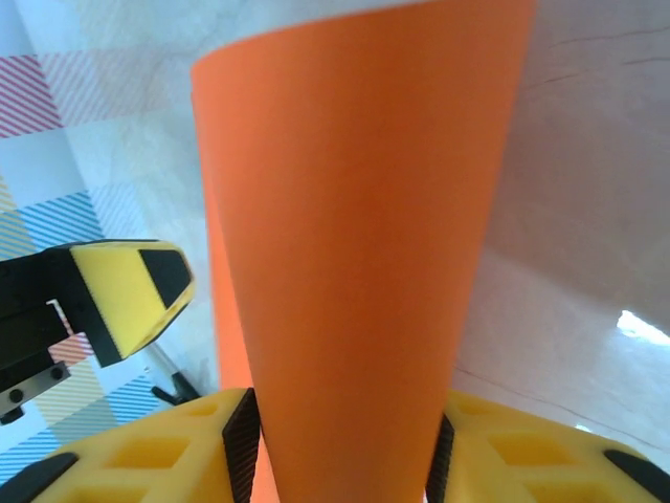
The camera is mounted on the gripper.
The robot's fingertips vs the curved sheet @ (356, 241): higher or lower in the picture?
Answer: Lower.
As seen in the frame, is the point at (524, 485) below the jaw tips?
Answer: Yes.
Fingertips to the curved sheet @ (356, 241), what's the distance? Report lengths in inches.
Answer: 2.0 inches.
